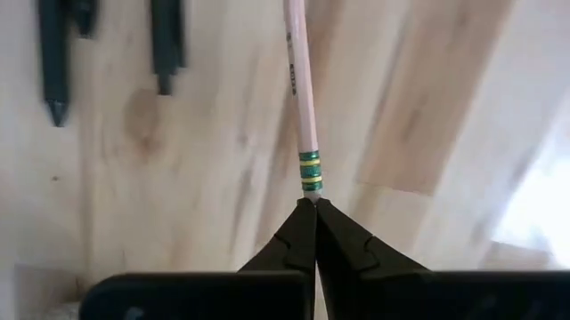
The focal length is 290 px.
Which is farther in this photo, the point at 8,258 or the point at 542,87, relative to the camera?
the point at 8,258

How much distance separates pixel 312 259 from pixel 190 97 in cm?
10.9

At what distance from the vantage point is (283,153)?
15.2cm

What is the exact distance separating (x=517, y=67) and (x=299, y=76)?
115mm

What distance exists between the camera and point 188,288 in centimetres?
3.4

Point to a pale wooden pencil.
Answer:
[298,80]

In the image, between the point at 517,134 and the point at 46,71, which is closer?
the point at 46,71

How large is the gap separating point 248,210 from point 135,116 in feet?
0.248

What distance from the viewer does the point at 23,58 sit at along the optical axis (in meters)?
0.134

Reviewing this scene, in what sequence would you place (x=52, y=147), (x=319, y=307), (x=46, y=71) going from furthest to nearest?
(x=319, y=307) → (x=52, y=147) → (x=46, y=71)

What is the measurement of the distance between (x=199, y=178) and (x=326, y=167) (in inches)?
2.68

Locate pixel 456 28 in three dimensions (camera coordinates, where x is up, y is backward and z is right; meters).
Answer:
(0.063, -0.135, 0.079)

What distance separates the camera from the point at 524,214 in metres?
0.167

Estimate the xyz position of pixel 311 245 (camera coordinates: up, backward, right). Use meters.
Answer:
(-0.020, -0.069, 0.005)

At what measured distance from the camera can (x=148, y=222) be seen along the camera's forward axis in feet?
0.531

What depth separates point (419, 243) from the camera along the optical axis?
0.562 ft

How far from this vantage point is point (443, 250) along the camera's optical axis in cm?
17.3

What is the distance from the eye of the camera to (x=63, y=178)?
0.152 metres
